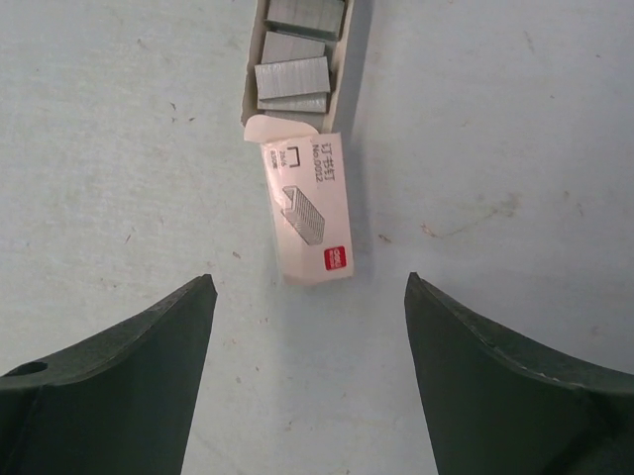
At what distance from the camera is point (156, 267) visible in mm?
184

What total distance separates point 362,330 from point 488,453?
0.109m

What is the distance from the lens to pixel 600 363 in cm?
19.1

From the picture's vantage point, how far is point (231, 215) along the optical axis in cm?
17.8

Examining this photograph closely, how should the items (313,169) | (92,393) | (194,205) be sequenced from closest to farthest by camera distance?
(92,393) < (313,169) < (194,205)

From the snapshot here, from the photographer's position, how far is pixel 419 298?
0.130m

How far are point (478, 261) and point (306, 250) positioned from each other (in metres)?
0.077

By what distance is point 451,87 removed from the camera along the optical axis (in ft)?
0.544

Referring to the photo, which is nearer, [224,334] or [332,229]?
[332,229]

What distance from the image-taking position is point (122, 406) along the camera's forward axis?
3.01 inches

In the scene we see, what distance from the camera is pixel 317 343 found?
19.1 centimetres

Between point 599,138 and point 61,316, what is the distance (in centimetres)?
24.0

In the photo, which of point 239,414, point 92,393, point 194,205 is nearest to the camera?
point 92,393

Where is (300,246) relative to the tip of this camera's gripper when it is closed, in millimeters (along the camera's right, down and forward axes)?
(-3, -13, 6)

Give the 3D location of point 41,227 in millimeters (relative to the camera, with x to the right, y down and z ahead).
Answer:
(-118, -4, 180)

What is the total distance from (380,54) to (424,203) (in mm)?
61

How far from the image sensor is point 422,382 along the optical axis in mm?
126

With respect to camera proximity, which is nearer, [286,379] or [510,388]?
[510,388]

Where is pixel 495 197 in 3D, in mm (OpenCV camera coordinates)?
(73, -16, 175)

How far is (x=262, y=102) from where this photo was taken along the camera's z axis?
158 mm

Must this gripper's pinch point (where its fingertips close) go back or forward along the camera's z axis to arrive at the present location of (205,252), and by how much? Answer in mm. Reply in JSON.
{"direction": "forward", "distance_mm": 32}

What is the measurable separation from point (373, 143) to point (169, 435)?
0.124 m

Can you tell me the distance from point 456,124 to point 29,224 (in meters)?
0.183

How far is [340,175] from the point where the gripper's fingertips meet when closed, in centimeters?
4.2

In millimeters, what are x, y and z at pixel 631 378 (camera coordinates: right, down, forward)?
(52, 23, 70)

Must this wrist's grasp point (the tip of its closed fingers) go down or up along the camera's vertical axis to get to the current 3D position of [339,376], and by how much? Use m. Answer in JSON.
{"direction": "down", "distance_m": 0.046}

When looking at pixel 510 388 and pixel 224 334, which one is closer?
pixel 510 388
